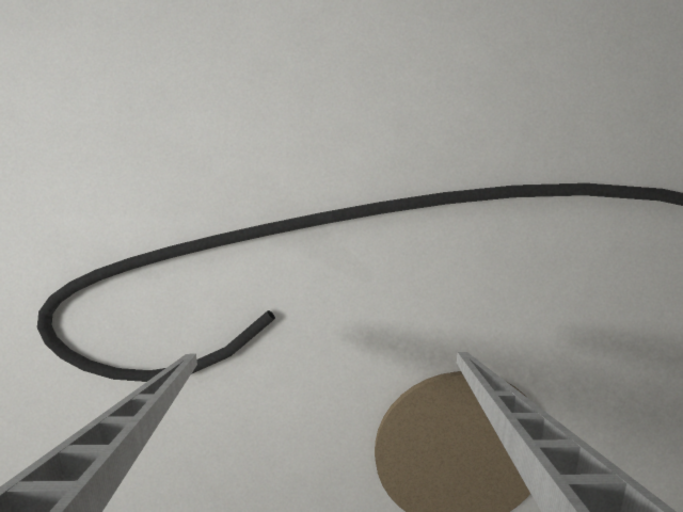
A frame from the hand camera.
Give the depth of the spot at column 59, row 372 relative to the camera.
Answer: Roughly 195 millimetres.
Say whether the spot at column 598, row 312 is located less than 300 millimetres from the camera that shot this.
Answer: Yes
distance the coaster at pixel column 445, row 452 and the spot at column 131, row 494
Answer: Just about 186 millimetres.
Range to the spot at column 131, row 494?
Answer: Estimated at 209 millimetres.
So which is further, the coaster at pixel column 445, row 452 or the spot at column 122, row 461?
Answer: The coaster at pixel column 445, row 452, by depth.
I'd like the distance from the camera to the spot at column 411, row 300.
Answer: 187 millimetres or so.
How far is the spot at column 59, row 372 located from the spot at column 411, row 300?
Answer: My estimate is 197 millimetres.
